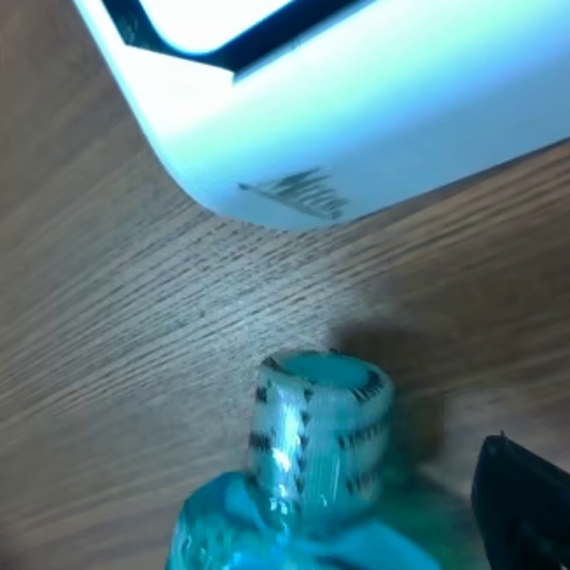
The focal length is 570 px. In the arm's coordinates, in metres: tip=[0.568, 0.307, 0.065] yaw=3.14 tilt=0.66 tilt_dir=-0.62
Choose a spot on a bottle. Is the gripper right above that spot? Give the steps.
Bottle: pixel (284, 514)
Where the gripper would land: (301, 403)
Error right in the image ~ -0.004 m
Error up in the image ~ -0.026 m
Image right, in the arm's axes = (cos(yaw), sin(yaw)) = (cos(3.14), sin(3.14)) = (-1.000, 0.002)
Image up, in the arm's axes = (-sin(yaw), cos(yaw)) = (-0.002, -1.000)
Move = error right * image right + error up * image up = -0.004 * (-1.000, 0.002) + (-0.026) * (-0.002, -1.000) = (0.004, 0.026) m
Goal = tip + move = (0.568, 0.307) + (0.004, 0.026) = (0.572, 0.333) m
Distance to move = sqrt(0.004**2 + 0.026**2) = 0.026 m
Lined up (within 0.02 m)? 0.026 >= 0.02, so no
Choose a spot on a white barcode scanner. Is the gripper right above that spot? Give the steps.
White barcode scanner: pixel (343, 70)
Where the gripper would land: (301, 403)
Error right in the image ~ 0.019 m
Error up in the image ~ 0.064 m
Image right, in the arm's axes = (cos(yaw), sin(yaw)) = (cos(3.14), sin(3.14)) = (-1.000, 0.002)
Image up, in the arm's axes = (-sin(yaw), cos(yaw)) = (-0.002, -1.000)
Move = error right * image right + error up * image up = 0.019 * (-1.000, 0.002) + 0.064 * (-0.002, -1.000) = (-0.019, -0.064) m
Goal = tip + move = (0.568, 0.307) + (-0.019, -0.064) = (0.549, 0.243) m
Distance to move = sqrt((-0.019)**2 + (-0.064)**2) = 0.067 m
Lined up (within 0.02 m)? 0.067 >= 0.02, so no
